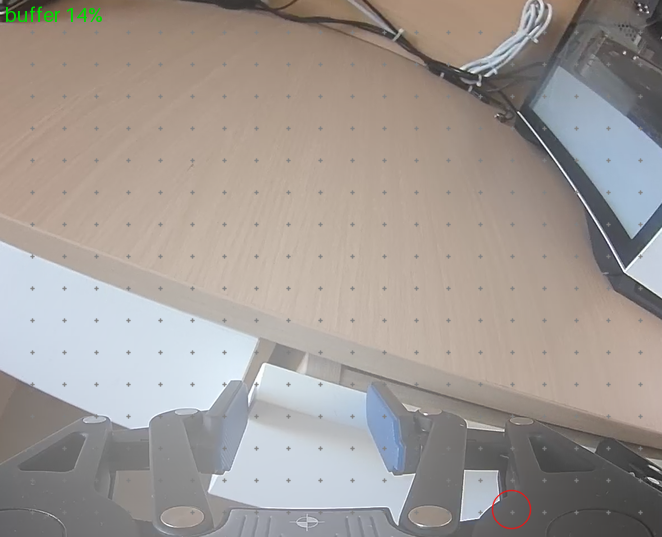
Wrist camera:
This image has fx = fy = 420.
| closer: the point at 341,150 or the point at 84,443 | the point at 84,443 |
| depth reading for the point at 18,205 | 15.1 centimetres |
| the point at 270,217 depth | 20.9 centimetres |
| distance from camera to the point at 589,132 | 39.6 centimetres |
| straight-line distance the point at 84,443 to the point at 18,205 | 13.4 centimetres |
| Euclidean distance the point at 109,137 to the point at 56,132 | 3.3 centimetres |
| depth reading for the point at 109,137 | 20.8 centimetres |
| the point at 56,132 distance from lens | 19.5 centimetres |
